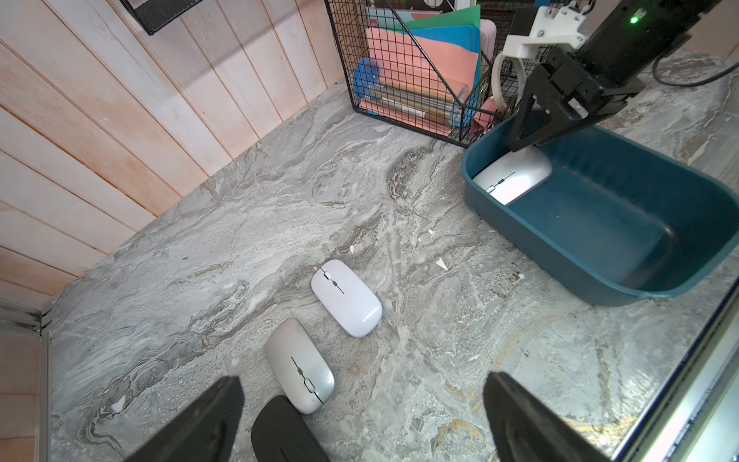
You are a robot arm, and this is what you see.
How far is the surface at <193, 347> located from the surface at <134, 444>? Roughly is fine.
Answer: 12 cm.
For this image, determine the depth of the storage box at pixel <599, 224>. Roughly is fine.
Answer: 32 cm.
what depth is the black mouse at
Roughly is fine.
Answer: 28 cm.
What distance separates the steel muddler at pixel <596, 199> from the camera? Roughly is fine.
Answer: This photo doesn't show any steel muddler.
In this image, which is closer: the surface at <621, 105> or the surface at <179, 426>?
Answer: The surface at <179, 426>.
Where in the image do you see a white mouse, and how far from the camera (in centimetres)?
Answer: <346, 298>, 33 cm
